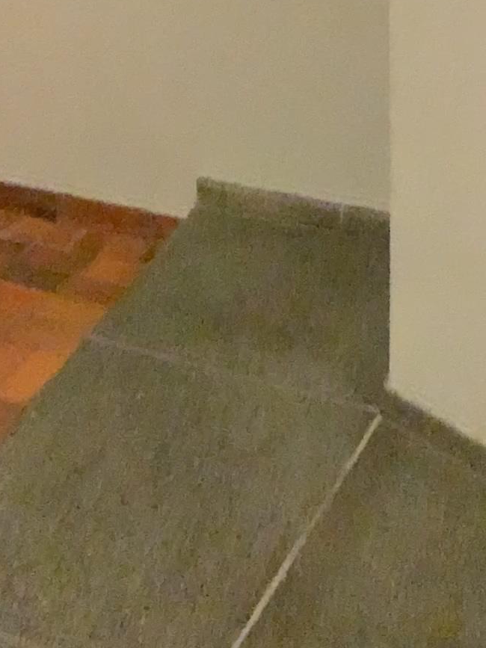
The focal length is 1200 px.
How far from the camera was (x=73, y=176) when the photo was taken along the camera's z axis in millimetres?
3223

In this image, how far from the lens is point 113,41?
2943mm

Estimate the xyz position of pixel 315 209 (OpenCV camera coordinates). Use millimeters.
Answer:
(175, -278, 2889)

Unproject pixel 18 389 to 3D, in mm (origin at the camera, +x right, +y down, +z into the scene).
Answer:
(-500, 143, 2680)

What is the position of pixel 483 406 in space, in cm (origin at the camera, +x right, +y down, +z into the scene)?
(41, 14, 206)

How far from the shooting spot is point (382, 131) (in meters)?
2.74

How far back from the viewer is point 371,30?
2595 millimetres

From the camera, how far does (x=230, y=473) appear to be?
7.07 ft

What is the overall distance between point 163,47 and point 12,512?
50.5 inches

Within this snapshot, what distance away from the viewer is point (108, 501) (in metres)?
2.11

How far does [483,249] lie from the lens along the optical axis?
1.91m

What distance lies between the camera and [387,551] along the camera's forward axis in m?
1.97

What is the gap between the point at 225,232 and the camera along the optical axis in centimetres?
287
